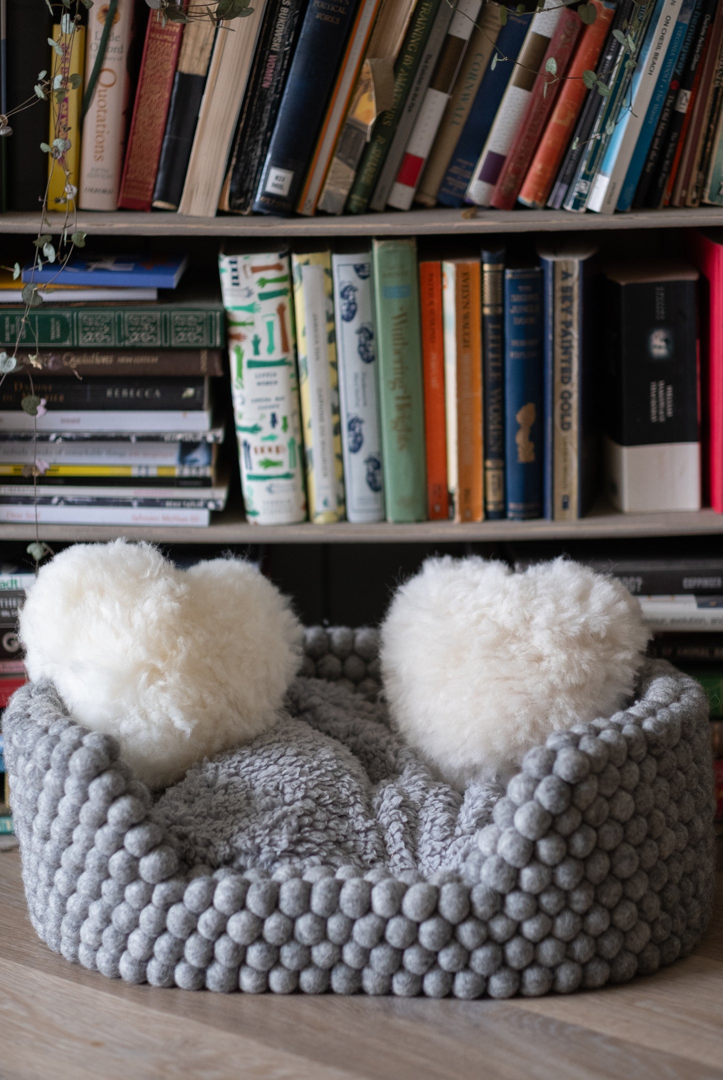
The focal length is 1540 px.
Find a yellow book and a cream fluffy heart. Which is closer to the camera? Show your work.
Yellow book: at (319, 386), depth ≈ 115.0 cm
Cream fluffy heart: at (162, 650), depth ≈ 102.6 cm
Depths: 102.6 < 115.0
Closer: cream fluffy heart
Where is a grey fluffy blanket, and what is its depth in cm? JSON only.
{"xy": [324, 795], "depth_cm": 102.4}
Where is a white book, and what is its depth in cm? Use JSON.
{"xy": [265, 385], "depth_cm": 114.9}
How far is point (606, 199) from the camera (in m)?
1.102
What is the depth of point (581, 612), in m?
1.040
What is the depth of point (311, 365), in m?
1.144
